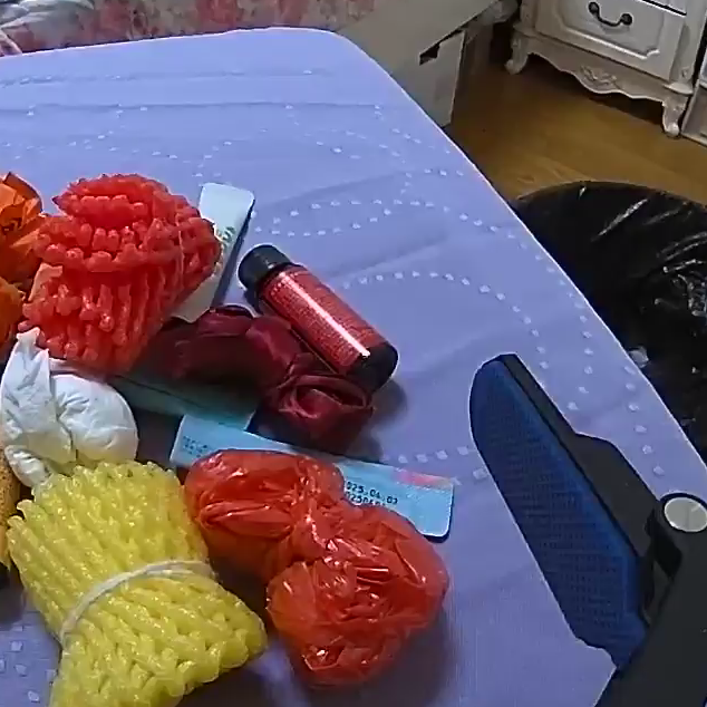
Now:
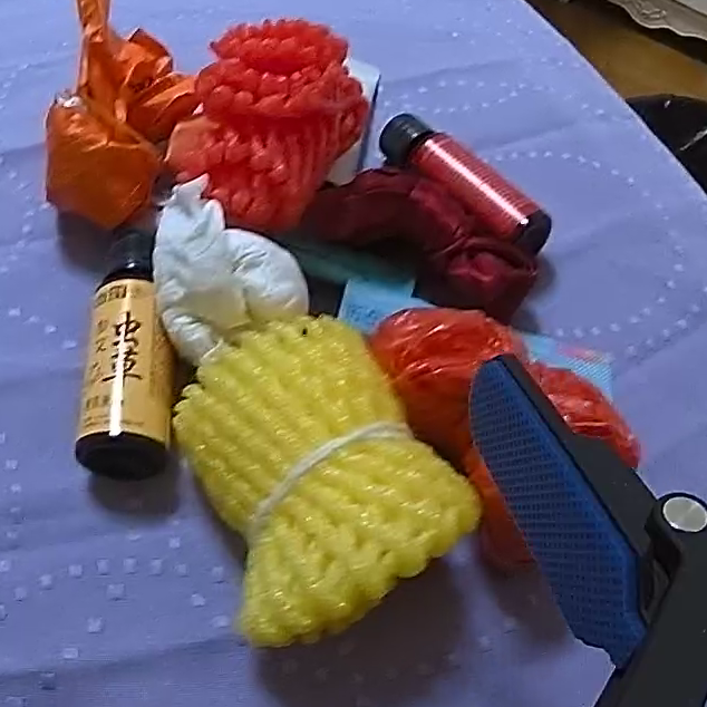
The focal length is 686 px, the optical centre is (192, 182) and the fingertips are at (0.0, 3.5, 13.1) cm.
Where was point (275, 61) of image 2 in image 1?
[108, 217]
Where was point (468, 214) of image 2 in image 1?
[306, 350]
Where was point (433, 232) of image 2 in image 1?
[268, 369]
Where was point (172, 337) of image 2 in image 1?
[13, 469]
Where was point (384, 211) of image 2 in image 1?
[217, 352]
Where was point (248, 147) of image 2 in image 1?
[77, 300]
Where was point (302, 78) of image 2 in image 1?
[131, 233]
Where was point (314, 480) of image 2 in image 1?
[101, 608]
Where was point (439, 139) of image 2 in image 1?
[293, 271]
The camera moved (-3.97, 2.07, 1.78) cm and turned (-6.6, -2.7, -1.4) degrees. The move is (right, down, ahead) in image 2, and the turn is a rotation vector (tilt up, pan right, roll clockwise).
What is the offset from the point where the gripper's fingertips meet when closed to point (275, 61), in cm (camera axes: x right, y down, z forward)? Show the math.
Match in image 1: (108, 217)
Lens distortion: small
Without the rotation = (108, 217) rotated by (6.6, 2.7, 1.4) degrees = (141, 136)
Shift in x = 141 - 275 = -134 px
Pixels from centre = 141 - 192 = -51 px
Depth = (focal length * move right - pixels from centre * move ahead) / shift = (686 * (-3.97) - (-51) * 1.78) / (-134) = (-2723.42 - (-90.78)) / (-134) = -2632.64 / (-134) = 19.6 cm
Right of the camera = (x - centre x) * depth / focal length = (275 - 192) * 19.6 / 686 = 2.4 cm
Down from the camera = (y - centre y) * depth / focal length = (61 - 182) * 19.6 / 686 = -3.5 cm
From the fingertips = (right, down, depth) - fingertips = (2.4, -3.5, 19.6) - (0.0, 3.5, 13.1) = (2.4, -7.0, 6.5) cm
Would the fingertips close on that exact spot? no
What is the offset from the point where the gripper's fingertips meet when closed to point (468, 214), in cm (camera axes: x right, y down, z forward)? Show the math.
Match in image 1: (306, 350)
Lens distortion: too large to triangulate
Depth by eye ≈ 20.0 cm
Right of the camera ≈ 8.6 cm
Down from the camera ≈ 1.0 cm
From the fingertips = (right, down, depth) - fingertips = (8.6, 1.0, 20.0) - (0.0, 3.5, 13.1) = (8.6, -2.5, 6.9) cm
Would the fingertips close on that exact spot? no
